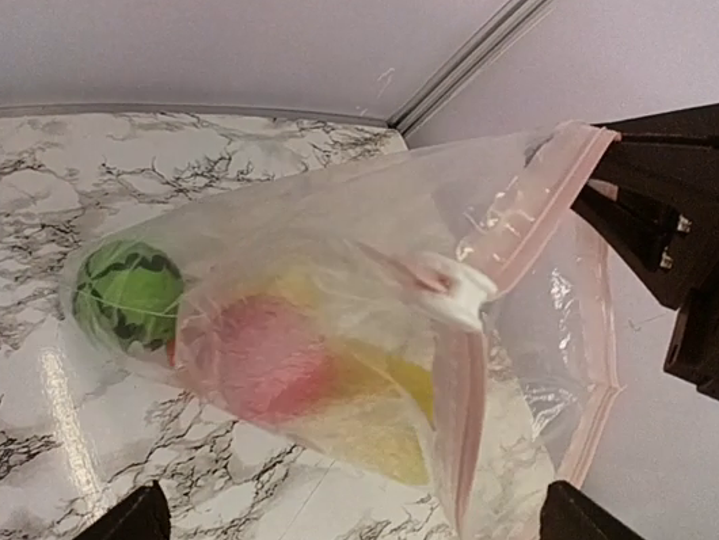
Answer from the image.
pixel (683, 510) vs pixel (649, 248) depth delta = 33 cm
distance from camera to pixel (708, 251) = 11 cm
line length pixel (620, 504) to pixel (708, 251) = 63 cm
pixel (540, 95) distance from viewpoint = 57 cm
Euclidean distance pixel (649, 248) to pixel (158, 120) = 48 cm
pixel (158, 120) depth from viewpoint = 46 cm
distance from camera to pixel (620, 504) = 55 cm
